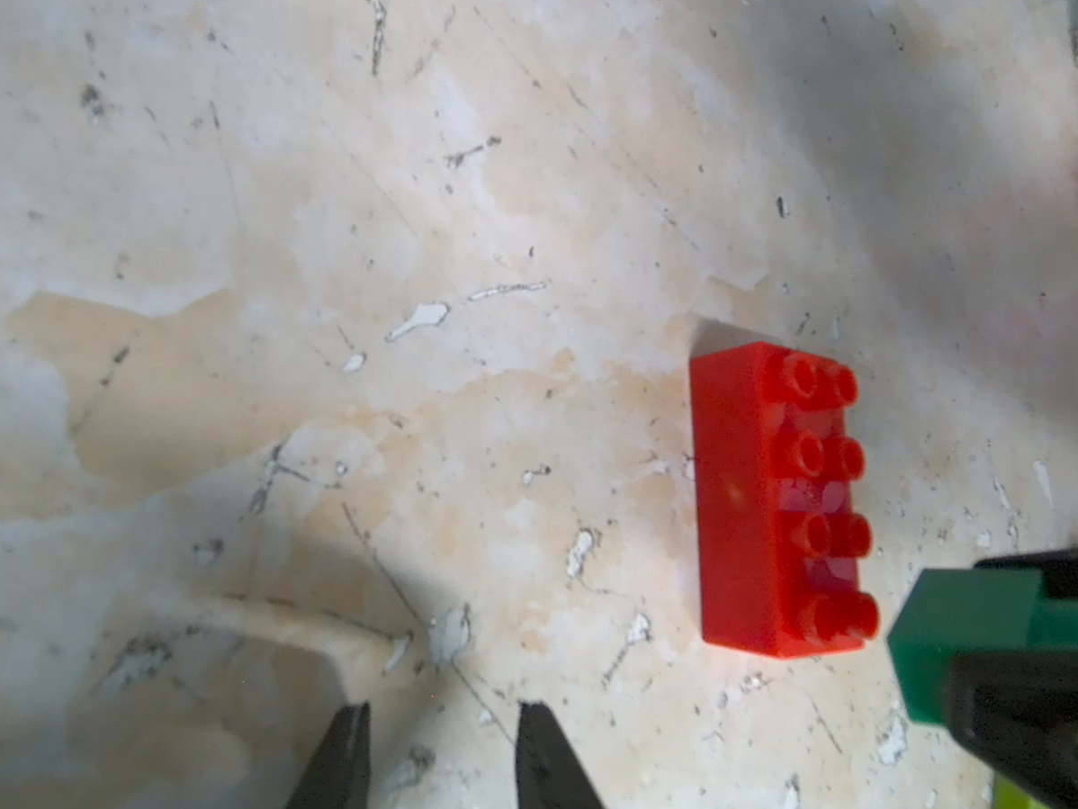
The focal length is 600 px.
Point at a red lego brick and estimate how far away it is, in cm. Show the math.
Position in the image: (783, 537)
Edge pixels: (698, 504), (850, 497)
Size in the image = sqrt((850 - 698)^2 + (504 - 497)^2) = 152 px
True size ≈ 3.3 cm
Distance = focal length * true size / size in the image = 600 * 3.3 / 152 = 13.0 cm
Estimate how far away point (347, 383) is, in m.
0.11
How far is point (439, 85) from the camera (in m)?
0.13
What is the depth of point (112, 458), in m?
0.09
